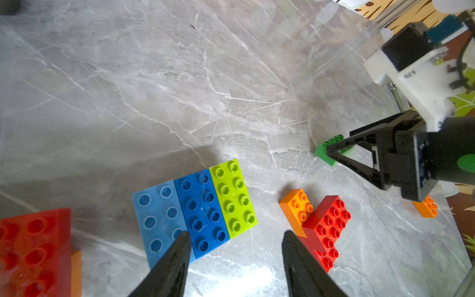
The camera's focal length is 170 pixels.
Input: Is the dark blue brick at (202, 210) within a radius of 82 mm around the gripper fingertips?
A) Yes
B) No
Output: A
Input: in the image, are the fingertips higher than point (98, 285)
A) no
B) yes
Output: B
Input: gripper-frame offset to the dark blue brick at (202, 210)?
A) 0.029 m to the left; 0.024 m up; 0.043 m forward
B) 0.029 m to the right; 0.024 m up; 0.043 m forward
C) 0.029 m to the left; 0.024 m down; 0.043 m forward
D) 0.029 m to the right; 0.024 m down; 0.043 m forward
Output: C
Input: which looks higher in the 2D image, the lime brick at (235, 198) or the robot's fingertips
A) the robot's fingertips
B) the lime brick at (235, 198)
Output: B
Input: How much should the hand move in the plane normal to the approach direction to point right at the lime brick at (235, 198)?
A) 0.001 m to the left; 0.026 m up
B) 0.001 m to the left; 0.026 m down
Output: B
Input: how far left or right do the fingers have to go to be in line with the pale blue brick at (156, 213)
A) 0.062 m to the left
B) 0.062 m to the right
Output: A
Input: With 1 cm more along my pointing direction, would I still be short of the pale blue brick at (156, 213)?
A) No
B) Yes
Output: B
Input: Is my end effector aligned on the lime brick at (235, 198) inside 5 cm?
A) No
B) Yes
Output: B
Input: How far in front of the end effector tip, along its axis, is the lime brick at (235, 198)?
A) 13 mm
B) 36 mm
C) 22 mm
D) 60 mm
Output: D
